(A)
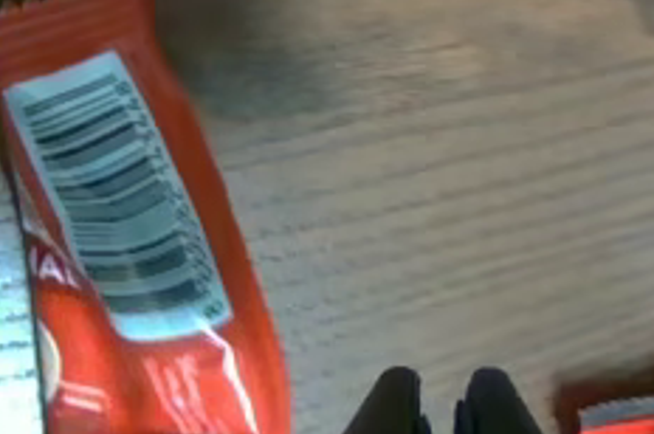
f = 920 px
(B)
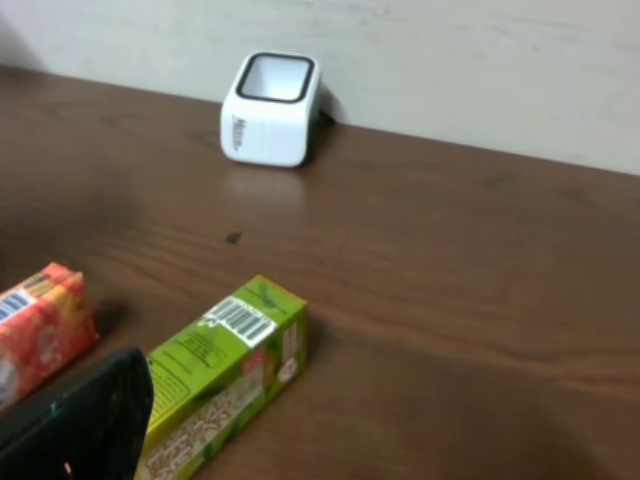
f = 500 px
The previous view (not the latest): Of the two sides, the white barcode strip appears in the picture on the left.
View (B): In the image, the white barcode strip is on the left.
